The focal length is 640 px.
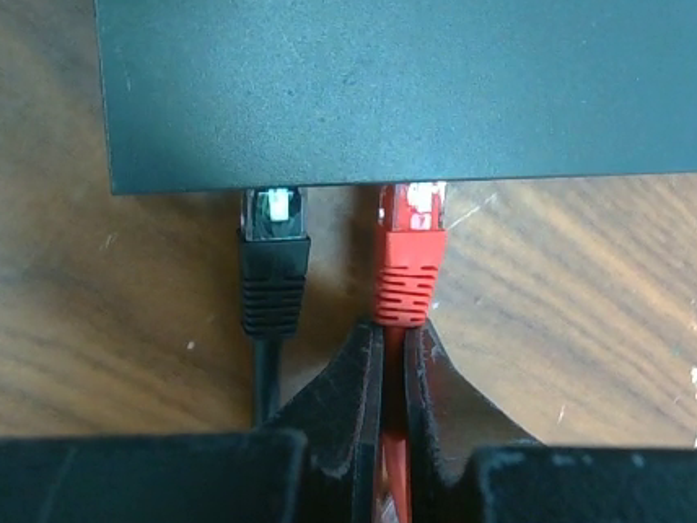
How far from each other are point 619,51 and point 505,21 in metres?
0.025

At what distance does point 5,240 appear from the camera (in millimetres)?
125

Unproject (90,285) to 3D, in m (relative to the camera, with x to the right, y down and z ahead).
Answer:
(-0.051, 0.005, 0.132)

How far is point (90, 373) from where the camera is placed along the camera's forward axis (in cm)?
13.7

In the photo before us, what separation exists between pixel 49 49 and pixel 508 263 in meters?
0.109

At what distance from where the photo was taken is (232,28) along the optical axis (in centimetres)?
10.0

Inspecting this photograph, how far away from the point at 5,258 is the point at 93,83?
0.122ft

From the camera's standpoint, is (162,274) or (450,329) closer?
(162,274)

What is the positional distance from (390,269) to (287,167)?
0.033 metres

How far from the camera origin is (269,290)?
131mm

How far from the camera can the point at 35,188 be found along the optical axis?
0.406 ft

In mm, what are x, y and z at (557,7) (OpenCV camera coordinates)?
(39, -47, 114)

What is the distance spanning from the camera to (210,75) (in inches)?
3.99

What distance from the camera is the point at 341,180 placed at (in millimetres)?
113

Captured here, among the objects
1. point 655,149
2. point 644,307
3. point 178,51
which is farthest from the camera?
point 644,307

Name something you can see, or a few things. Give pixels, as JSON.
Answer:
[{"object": "red cable", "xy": [406, 284]}]

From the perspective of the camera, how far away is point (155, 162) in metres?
0.103

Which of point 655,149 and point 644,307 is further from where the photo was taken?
point 644,307
